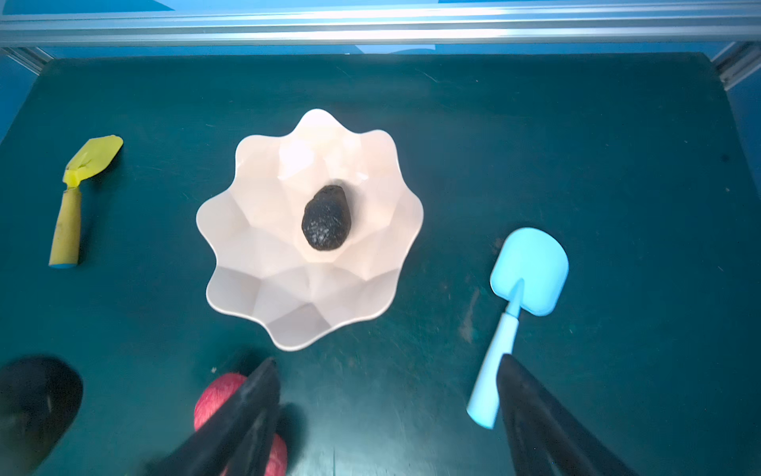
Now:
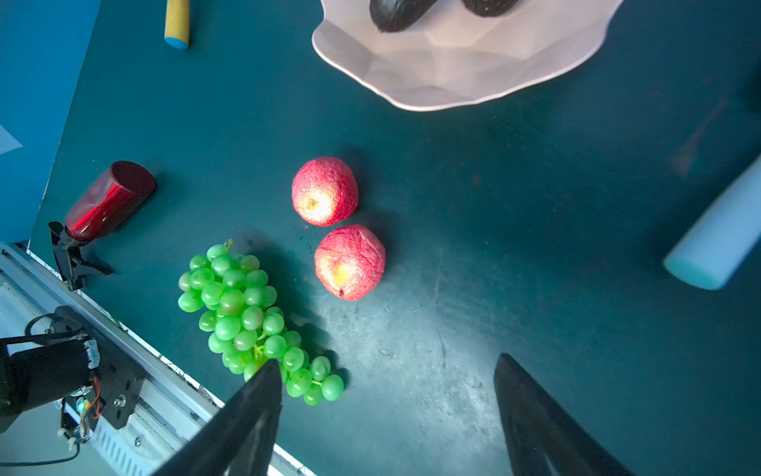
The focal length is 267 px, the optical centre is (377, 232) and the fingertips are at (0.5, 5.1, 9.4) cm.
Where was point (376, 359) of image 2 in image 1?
out of view
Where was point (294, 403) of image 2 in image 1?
out of view
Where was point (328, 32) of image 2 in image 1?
[220, 278]
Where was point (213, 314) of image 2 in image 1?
out of view
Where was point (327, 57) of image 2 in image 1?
[219, 309]
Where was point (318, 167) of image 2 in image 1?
[217, 395]
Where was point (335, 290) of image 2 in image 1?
out of view
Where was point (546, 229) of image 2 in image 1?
[402, 395]
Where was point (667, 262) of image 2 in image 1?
[468, 409]
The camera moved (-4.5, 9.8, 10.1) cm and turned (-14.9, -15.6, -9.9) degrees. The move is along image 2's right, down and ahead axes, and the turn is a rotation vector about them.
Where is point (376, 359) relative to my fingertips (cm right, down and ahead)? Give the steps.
Match in image 1: out of view, so can't triangulate
Depth by eye ≈ 24.4 cm
Right of the camera ≈ -0.1 cm
Down from the camera ≈ 10.8 cm
From the fingertips = (right, down, depth) - fingertips = (-0.1, 10.8, 24.4) - (0.5, 5.1, 9.4) = (-0.6, 5.7, 15.0) cm
Would closing now pinch that exact spot? no
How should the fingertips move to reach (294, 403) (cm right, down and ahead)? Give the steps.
Match in image 1: out of view, so can't triangulate
Depth by eye ≈ 26.7 cm
Right of the camera ≈ -8.3 cm
Down from the camera ≈ 15.9 cm
From the fingertips = (right, down, depth) - fingertips = (-8.3, 15.9, 26.7) - (0.5, 5.1, 9.4) = (-8.8, 10.8, 17.3) cm
Would closing now pinch that exact spot? no
